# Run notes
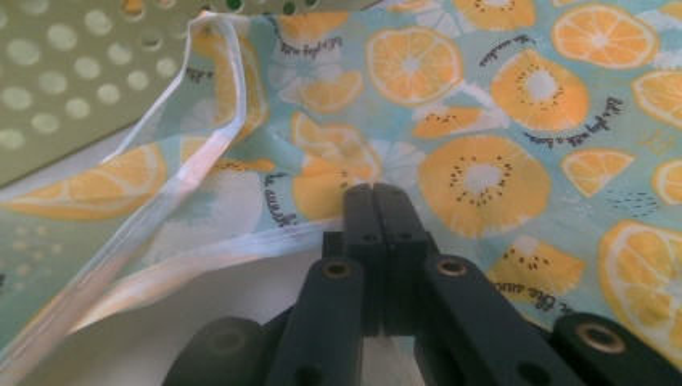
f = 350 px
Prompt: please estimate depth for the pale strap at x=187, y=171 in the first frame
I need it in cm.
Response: 12 cm

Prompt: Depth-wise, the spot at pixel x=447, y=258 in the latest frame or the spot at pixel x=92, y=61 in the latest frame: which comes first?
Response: The spot at pixel x=447, y=258 in the latest frame

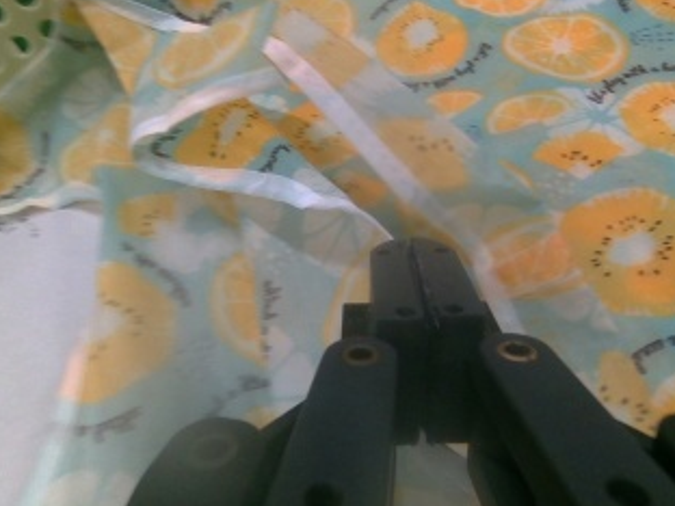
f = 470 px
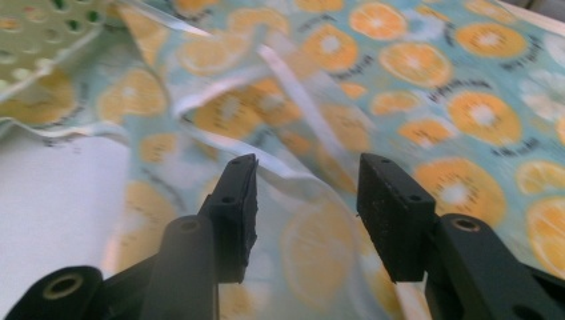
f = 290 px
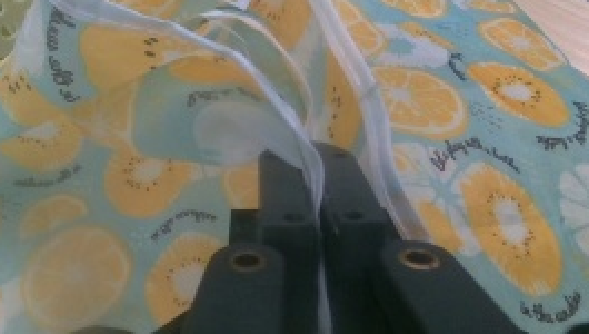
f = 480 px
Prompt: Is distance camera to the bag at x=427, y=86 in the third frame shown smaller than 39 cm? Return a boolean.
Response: True

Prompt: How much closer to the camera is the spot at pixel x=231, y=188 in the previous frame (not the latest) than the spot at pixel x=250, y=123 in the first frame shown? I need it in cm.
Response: 7 cm

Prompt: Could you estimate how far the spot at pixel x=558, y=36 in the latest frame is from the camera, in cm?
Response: 31 cm

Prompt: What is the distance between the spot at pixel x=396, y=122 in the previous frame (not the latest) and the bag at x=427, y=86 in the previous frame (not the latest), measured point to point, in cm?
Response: 4 cm

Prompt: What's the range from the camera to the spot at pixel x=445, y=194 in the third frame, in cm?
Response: 16 cm

